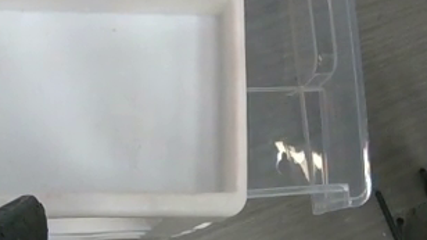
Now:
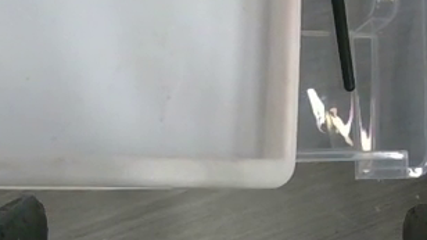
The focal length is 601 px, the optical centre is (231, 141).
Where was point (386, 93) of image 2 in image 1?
[331, 136]
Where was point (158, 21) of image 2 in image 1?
[129, 84]
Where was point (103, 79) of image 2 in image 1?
[84, 135]
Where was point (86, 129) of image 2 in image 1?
[71, 177]
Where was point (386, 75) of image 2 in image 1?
[330, 121]
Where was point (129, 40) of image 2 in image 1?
[105, 101]
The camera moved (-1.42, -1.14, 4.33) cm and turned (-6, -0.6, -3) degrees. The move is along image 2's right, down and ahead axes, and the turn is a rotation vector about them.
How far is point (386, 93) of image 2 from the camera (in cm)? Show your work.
Match in image 1: (331, 136)
Lens distortion: small
With the camera's turn undone = (331, 136) rotated by (6, 0.6, 3) degrees = (340, 78)
Shift in x = 340 - 386 = -46 px
Pixels from centre = 340 - 231 = 109 px
Depth = (focal length · move right - pixels from centre · move ahead) / shift = (601 · (-1.42) - 109 · 4.33) / (-46) = (-853.42 - 471.97) / (-46) = -1325.39 / (-46) = 28.8 cm
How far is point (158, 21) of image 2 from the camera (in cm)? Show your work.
Match in image 1: (129, 84)
Lens distortion: small
With the camera's turn undone = (129, 84) rotated by (6, 0.6, 3) degrees = (139, 15)
Shift in x = 139 - 158 = -19 px
Pixels from centre = 139 - 231 = -92 px
Depth = (focal length · move right - pixels from centre · move ahead) / shift = (601 · (-1.42) - (-92) · 4.33) / (-19) = (-853.42 - (-398.36)) / (-19) = -455.06 / (-19) = 24.0 cm
